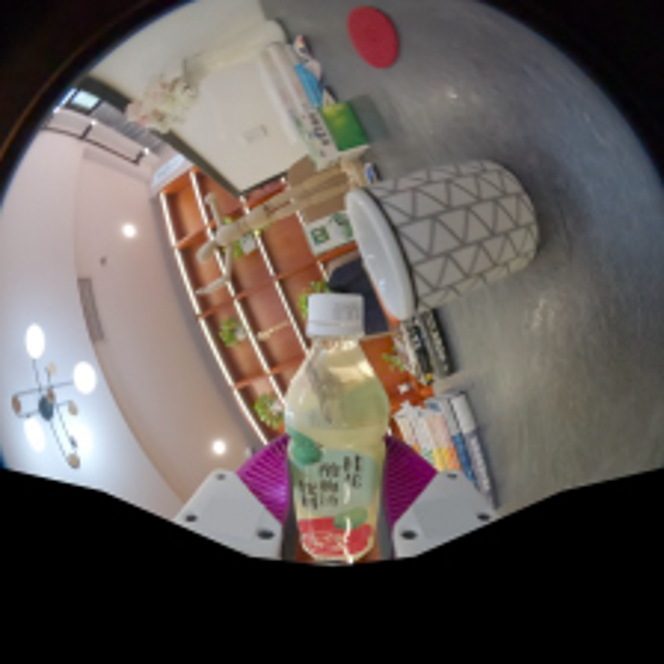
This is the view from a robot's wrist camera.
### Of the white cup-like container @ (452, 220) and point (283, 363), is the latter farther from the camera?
Yes

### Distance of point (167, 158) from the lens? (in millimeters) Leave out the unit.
2024

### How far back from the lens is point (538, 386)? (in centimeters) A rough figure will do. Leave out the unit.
15

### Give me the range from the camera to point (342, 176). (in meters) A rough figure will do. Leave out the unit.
0.42

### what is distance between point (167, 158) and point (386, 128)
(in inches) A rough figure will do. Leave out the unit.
129

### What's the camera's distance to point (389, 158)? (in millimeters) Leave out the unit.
253

